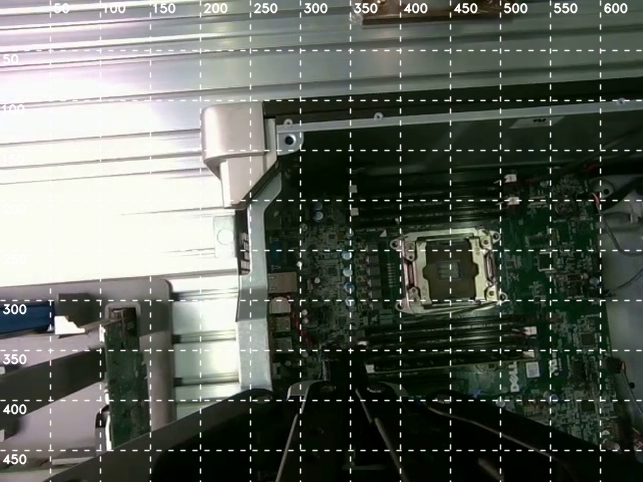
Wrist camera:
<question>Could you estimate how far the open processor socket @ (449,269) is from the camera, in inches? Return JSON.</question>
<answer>{"result_in": 14.1}</answer>
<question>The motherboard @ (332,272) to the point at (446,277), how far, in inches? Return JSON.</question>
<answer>{"result_in": 4.1}</answer>
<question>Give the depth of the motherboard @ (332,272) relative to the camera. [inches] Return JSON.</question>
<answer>{"result_in": 14.1}</answer>
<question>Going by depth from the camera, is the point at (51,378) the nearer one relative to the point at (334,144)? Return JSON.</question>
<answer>{"result": false}</answer>
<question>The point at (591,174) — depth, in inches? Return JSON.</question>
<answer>{"result_in": 14.8}</answer>
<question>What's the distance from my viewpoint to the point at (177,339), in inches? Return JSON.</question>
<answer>{"result_in": 14.7}</answer>
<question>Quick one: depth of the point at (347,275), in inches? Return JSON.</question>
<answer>{"result_in": 13.9}</answer>
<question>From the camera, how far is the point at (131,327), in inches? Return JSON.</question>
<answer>{"result_in": 12.8}</answer>
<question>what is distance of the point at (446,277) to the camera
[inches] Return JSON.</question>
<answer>{"result_in": 14.0}</answer>
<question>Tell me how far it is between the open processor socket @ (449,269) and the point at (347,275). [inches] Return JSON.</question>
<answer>{"result_in": 3.7}</answer>
